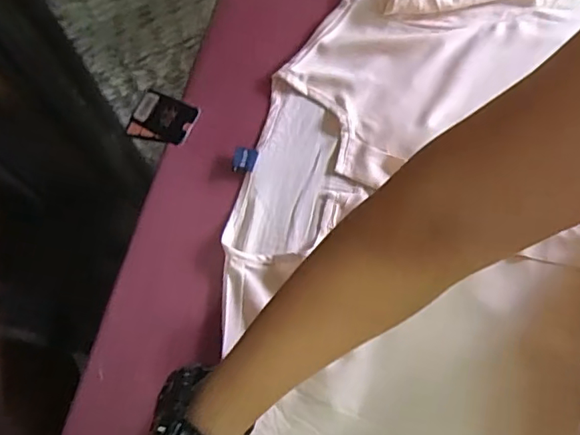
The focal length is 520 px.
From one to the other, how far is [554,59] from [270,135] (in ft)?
1.15

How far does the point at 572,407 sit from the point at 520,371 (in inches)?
2.29

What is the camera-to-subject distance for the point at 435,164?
28.9 cm

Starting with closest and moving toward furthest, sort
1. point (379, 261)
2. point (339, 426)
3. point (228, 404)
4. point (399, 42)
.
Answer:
point (379, 261)
point (228, 404)
point (339, 426)
point (399, 42)

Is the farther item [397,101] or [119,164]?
[119,164]

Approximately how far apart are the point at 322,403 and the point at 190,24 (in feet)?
2.45

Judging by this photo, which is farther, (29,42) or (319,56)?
(29,42)

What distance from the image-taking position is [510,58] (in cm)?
57.6

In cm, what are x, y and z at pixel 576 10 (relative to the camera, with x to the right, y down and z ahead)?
(33.5, -24.2, 60.2)

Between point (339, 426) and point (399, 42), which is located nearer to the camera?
point (339, 426)

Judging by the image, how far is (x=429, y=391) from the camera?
1.607ft

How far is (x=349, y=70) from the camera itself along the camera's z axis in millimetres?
578

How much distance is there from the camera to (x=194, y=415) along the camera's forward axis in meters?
0.34

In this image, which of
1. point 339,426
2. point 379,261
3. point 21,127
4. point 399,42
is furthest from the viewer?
point 21,127

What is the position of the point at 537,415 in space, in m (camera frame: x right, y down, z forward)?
(0.231, 0.185, 0.486)

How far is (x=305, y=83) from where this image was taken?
57.0 cm

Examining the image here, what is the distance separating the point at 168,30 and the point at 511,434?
838 millimetres

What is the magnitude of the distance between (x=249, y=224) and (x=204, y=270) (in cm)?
6.4

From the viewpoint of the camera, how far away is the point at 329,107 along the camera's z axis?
1.861ft

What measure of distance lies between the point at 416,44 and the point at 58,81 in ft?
1.99

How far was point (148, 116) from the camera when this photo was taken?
606 millimetres

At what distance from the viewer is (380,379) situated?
488 mm

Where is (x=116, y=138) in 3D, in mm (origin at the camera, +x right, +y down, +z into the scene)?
(-353, -161, 1076)
